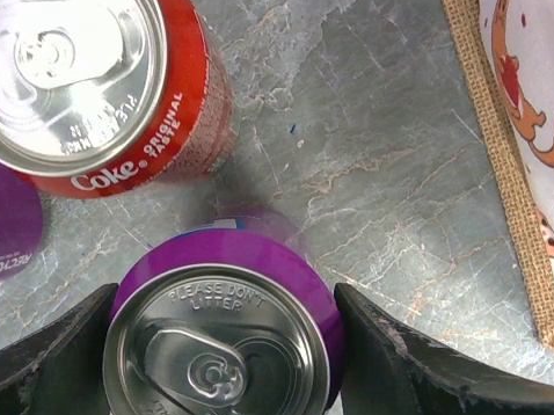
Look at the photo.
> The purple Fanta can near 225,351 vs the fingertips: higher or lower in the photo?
Lower.
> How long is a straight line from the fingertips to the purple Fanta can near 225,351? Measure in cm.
4.9 cm.
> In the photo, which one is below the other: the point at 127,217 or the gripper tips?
The gripper tips.
